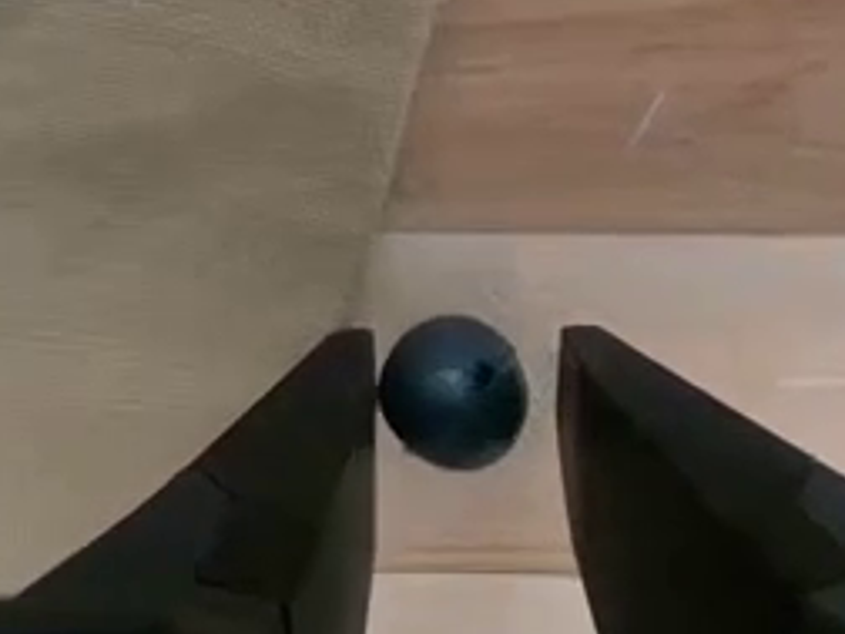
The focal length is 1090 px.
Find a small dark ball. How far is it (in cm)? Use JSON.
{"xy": [454, 390], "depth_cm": 10.3}
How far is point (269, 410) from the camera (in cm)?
8.5
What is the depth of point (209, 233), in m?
0.108
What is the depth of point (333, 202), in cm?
10.6
